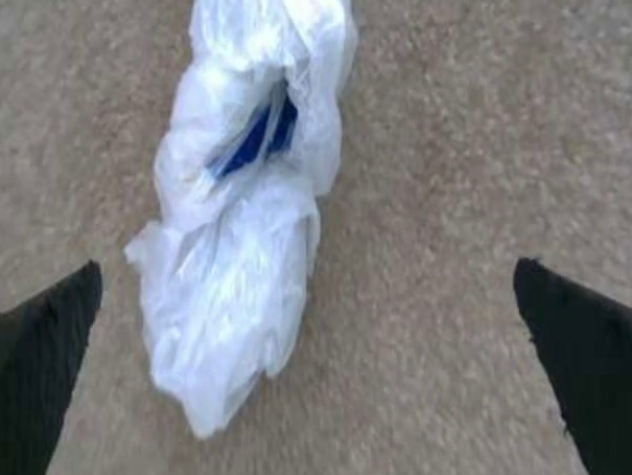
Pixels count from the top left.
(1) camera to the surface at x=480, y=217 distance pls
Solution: 7.9 inches
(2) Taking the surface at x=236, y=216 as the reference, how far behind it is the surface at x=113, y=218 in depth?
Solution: 1.8 inches
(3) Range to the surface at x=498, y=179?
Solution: 7.9 inches
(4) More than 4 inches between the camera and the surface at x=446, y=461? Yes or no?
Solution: yes
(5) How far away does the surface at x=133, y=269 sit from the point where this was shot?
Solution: 8.5 inches
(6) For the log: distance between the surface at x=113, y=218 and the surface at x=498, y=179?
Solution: 6.2 inches
